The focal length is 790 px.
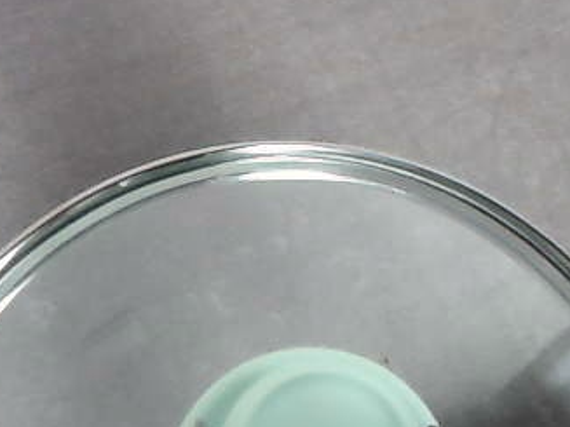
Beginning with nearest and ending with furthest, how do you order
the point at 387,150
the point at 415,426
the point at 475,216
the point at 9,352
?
the point at 415,426
the point at 9,352
the point at 475,216
the point at 387,150

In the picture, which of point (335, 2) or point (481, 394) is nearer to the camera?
point (481, 394)

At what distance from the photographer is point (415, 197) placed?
6.87 inches

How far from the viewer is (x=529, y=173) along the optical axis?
1.376ft

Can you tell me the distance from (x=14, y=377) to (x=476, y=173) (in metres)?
0.312

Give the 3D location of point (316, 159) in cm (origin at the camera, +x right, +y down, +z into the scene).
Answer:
(0.7, -1.2, 17.4)

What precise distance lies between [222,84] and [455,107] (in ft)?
0.420

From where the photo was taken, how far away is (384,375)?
0.114m

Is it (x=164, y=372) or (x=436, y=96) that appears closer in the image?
(x=164, y=372)

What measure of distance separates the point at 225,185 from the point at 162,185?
0.043 feet

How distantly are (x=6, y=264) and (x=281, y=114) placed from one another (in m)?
0.284

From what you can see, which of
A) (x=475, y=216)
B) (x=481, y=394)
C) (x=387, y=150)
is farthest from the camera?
(x=387, y=150)

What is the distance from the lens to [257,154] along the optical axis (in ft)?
0.567

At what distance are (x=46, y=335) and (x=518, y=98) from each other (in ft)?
1.134

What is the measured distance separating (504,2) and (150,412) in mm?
385

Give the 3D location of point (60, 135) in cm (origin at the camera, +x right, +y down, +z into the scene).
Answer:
(-11.5, -4.0, 41.8)

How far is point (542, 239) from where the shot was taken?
6.70 inches

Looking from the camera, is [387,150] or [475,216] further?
[387,150]

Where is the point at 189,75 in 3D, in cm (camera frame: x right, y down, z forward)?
(-5.2, -7.4, 43.7)

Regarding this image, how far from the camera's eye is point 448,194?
0.570ft

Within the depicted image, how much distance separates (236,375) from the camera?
124mm

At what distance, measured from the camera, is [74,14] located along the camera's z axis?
1.480 ft

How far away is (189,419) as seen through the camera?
0.130 meters
